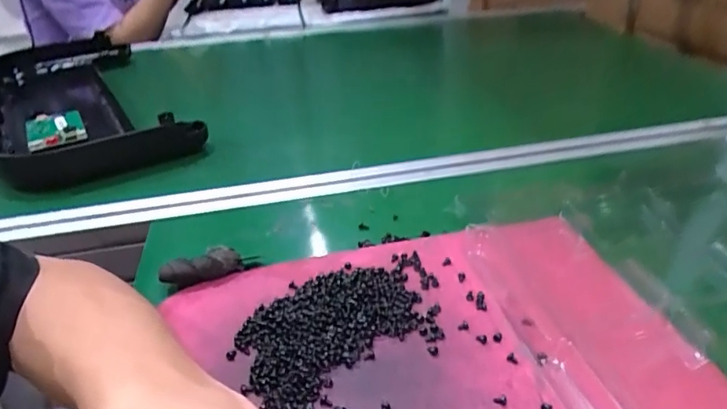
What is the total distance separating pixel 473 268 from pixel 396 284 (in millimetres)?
55

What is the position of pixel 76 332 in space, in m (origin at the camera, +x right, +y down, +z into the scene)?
(-0.133, 0.059, 0.244)

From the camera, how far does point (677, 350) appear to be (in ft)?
0.977

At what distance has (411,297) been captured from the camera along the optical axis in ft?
1.103

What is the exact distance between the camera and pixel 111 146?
23.31 inches

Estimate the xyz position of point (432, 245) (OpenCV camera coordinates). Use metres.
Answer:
(0.050, 0.030, 0.383)

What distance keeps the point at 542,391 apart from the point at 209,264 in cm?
22.3

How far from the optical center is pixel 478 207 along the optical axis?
0.424m

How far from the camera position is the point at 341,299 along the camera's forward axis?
32.9 cm

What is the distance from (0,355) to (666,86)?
129.1cm

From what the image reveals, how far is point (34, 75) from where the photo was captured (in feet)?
2.695

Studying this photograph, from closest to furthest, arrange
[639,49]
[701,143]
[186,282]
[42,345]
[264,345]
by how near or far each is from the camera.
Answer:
[42,345], [264,345], [186,282], [701,143], [639,49]

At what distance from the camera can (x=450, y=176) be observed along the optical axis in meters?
0.503

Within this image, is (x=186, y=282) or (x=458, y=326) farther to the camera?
(x=186, y=282)

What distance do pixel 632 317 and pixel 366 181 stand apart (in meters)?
0.256

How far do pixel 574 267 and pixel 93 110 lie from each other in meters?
0.652

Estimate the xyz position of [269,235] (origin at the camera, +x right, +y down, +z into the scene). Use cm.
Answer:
(-7.7, 2.5, 43.2)

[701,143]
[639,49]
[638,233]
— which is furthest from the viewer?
[639,49]

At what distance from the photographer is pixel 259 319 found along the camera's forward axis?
0.324 m

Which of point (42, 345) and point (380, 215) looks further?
point (380, 215)

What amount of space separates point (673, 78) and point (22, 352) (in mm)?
1291

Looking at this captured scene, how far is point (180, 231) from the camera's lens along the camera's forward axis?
1.495 feet

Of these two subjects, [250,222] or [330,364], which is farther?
[250,222]
